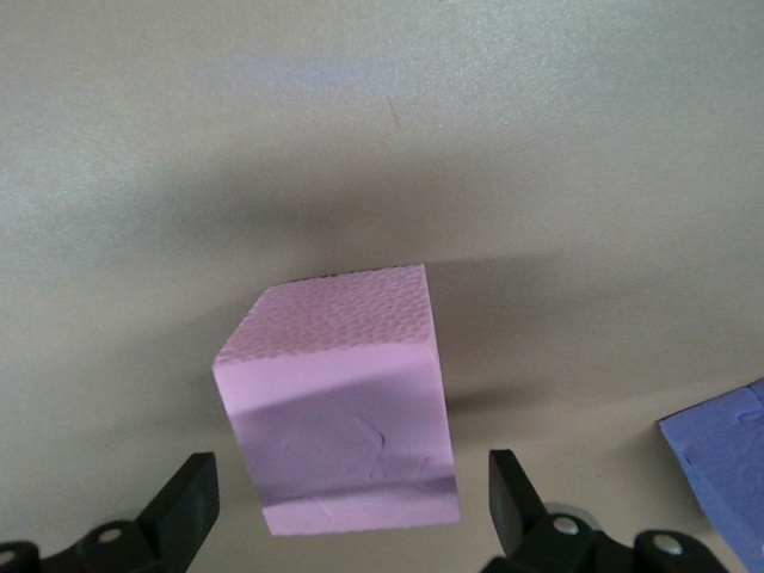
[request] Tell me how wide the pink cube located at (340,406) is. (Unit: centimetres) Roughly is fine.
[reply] Around 6 centimetres.
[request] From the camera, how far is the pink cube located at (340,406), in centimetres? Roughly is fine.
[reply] Around 12 centimetres.
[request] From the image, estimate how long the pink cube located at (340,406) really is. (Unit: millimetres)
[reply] Around 83 millimetres.
